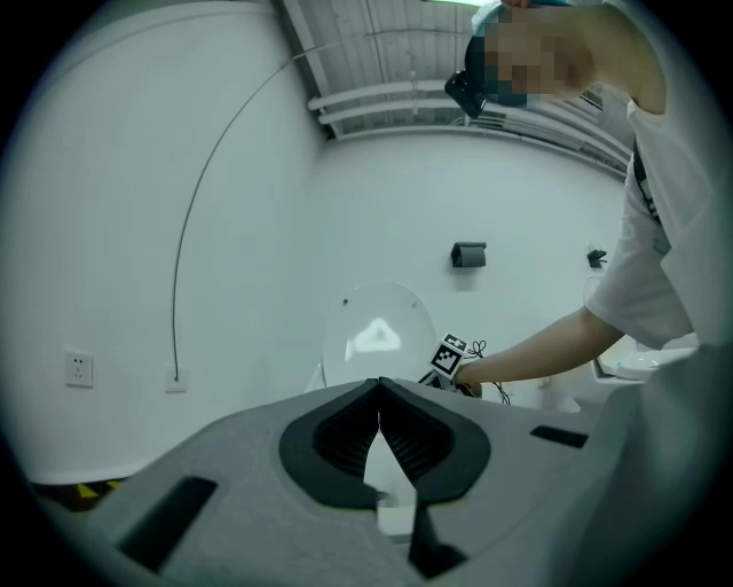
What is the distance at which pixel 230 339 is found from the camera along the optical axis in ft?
2.117

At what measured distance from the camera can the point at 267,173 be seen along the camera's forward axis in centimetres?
83.4

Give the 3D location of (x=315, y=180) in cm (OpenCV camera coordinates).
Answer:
(-47.8, -99.7, 133.6)

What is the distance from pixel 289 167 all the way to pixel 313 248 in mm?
638

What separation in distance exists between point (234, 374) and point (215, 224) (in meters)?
0.672

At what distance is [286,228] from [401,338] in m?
1.008

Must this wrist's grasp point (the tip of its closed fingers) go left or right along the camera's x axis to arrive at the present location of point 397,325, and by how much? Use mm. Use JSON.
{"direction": "right", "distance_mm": 91}

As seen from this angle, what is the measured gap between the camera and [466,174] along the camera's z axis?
1.072m

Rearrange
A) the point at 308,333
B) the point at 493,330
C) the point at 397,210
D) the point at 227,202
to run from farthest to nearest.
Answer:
1. the point at 397,210
2. the point at 308,333
3. the point at 493,330
4. the point at 227,202

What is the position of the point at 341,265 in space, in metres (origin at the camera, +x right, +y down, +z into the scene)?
(-0.167, -0.168, 1.025)

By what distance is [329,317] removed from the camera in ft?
1.926

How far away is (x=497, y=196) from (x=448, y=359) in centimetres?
128.3

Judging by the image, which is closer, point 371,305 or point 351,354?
point 351,354

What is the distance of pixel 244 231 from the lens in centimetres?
72.8

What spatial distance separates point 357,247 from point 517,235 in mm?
1021

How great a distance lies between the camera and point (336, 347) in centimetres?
54.1

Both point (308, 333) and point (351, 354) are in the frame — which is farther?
point (308, 333)

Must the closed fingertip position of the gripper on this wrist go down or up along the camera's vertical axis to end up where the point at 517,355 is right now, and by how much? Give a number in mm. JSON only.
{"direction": "down", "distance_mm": 75}

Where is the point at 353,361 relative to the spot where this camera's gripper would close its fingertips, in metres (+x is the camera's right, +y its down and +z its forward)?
(-0.061, 0.167, 0.425)

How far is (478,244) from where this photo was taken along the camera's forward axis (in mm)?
802

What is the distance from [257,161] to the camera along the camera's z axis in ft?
2.409

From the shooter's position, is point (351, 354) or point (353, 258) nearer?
point (351, 354)

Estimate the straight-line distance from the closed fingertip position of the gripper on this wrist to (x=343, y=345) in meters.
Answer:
0.466

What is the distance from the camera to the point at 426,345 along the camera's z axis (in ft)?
1.790

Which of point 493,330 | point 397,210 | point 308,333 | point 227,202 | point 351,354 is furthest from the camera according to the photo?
point 397,210

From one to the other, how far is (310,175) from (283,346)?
55.34 inches

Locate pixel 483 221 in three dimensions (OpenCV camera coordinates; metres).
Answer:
(0.725, -0.455, 0.940)
